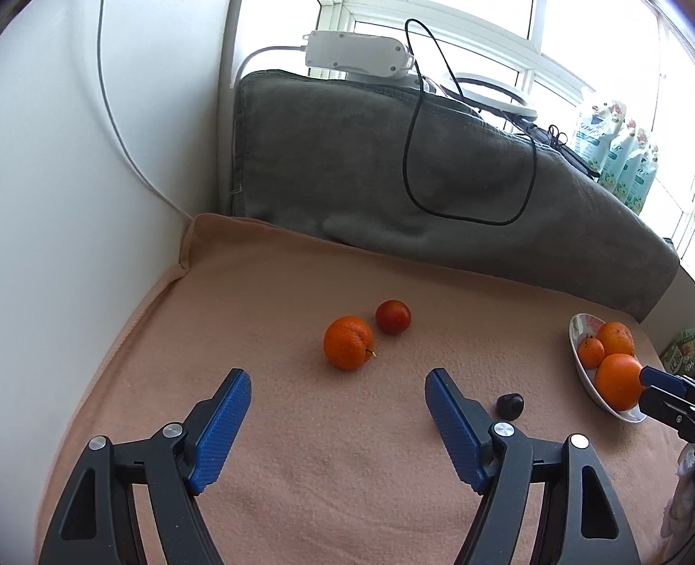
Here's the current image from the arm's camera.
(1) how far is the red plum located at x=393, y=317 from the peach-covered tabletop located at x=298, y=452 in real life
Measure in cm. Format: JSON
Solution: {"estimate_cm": 14}
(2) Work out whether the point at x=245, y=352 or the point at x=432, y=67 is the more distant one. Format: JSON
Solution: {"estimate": "point at x=432, y=67"}
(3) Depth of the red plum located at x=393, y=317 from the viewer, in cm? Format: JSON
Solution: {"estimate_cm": 24}
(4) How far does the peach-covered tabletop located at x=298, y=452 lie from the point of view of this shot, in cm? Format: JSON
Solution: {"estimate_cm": 15}
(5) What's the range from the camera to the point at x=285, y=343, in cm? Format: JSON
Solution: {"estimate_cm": 22}
